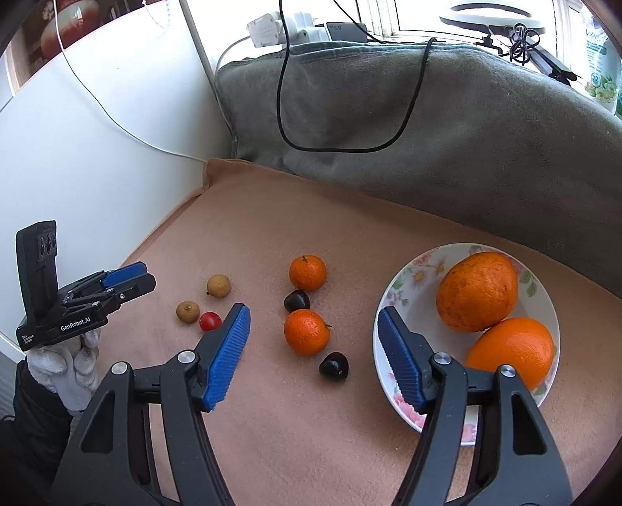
Q1. Please report the distance between the lens and the cherry at column 333, row 365. Reply in plain English.
A1. The camera is separated from the cherry at column 333, row 365 by 17.6 cm.

Q2. In this picture, how far from the camera is pixel column 378, row 200? Reply in plain English.
A2. The camera is separated from pixel column 378, row 200 by 29.1 cm.

Q3. Which one is closer to the lens, pixel column 303, row 377 or the peach cloth at column 293, row 219, in this image? Reply in plain English.
A3. Checking pixel column 303, row 377 against the peach cloth at column 293, row 219, the one with less depth is pixel column 303, row 377.

Q4. Which one is farther, camera-wise: the longans at column 188, row 312 or pixel column 391, row 118? Reply in plain English.
A4. Of the longans at column 188, row 312 and pixel column 391, row 118, the more remote from the camera is the longans at column 188, row 312.

Q5. How far does the camera sit from pixel column 300, row 142? Reply in plain English.
A5. From the viewpoint of this photo, pixel column 300, row 142 is 30.6 cm away.

Q6. Taking depth into account, what's the distance between the longans at column 188, row 312 and the peach cloth at column 293, row 219? Reply in plain English.
A6. The longans at column 188, row 312 and the peach cloth at column 293, row 219 are 17.6 cm apart.

